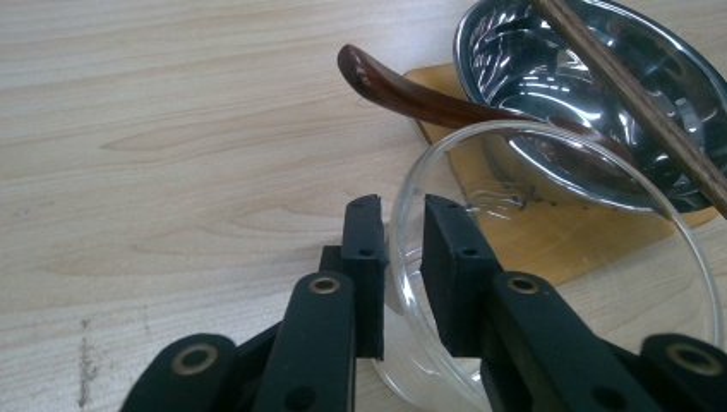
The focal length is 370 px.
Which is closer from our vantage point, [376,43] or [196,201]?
[196,201]

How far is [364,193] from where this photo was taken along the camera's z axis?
0.591ft

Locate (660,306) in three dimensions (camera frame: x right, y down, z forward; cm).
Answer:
(13.8, 4.7, 17.2)

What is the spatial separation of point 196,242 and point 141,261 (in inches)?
0.86

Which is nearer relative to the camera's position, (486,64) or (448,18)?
(486,64)

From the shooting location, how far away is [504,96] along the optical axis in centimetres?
19.8

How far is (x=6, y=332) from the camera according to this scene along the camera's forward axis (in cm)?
13.3

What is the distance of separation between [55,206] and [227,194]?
7.0 centimetres

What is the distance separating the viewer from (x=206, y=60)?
207mm

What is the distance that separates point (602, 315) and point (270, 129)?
0.592 ft

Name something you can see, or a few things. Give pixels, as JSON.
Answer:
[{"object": "glass wall", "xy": [412, 265]}]

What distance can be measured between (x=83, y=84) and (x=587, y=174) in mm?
237

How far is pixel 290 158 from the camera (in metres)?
0.18

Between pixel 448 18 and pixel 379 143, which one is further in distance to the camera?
pixel 448 18

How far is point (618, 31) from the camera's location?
0.20 m

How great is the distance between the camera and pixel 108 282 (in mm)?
145

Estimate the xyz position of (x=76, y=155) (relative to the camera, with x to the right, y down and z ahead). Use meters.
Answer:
(-0.132, -0.023, 0.169)

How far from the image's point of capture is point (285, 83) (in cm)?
20.6
